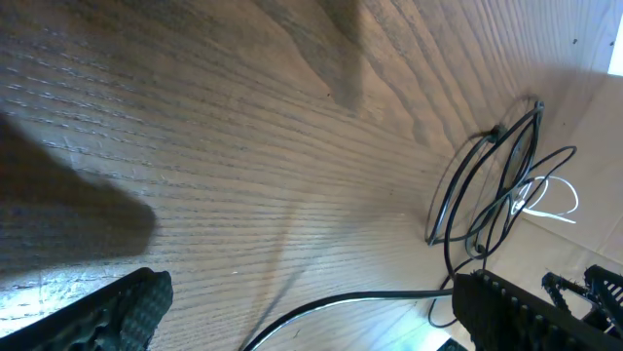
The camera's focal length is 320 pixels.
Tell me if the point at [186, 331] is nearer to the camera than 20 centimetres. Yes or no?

Yes

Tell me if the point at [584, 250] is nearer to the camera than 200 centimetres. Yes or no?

Yes

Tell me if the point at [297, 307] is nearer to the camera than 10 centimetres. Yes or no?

No

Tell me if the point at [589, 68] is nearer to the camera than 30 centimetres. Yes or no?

No

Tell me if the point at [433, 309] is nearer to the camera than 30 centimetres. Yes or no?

No

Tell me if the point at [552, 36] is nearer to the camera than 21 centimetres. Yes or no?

No

